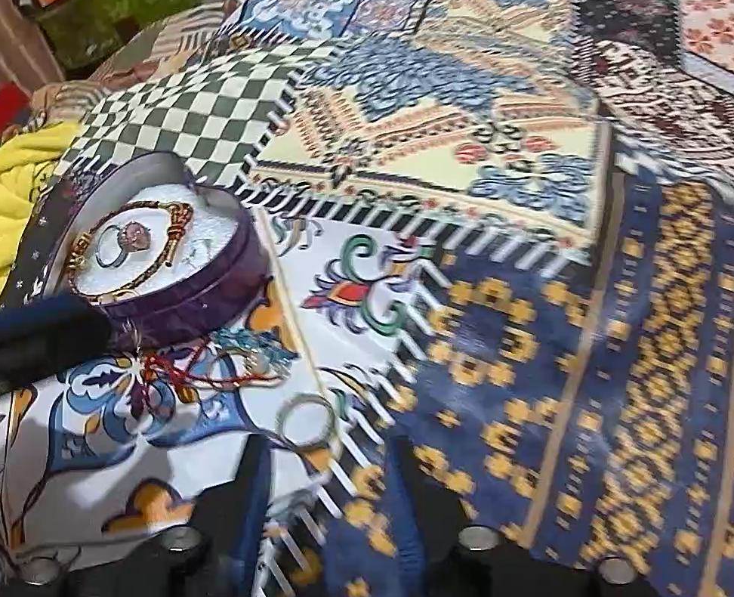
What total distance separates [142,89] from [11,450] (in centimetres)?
33.7

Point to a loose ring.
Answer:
[303, 422]

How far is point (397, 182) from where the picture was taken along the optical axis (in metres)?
0.20

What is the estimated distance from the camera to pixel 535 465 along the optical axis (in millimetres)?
146

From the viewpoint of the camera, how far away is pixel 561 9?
437 millimetres

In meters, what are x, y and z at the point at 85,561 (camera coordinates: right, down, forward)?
(-0.097, 0.091, 0.121)

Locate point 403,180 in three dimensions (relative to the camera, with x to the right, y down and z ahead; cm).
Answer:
(1.6, -5.0, 19.6)

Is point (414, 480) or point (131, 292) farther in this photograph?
point (131, 292)

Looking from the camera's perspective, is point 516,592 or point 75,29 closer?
point 516,592

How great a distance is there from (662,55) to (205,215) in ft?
1.71

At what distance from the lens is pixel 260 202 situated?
0.23m

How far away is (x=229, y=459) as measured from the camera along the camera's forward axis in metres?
0.15

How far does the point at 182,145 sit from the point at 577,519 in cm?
27.7

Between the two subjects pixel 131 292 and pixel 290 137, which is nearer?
pixel 131 292

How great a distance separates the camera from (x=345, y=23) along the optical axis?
18.78 inches

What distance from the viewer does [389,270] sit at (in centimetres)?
19.3

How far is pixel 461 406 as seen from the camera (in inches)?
6.50

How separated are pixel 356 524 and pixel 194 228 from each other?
140 mm
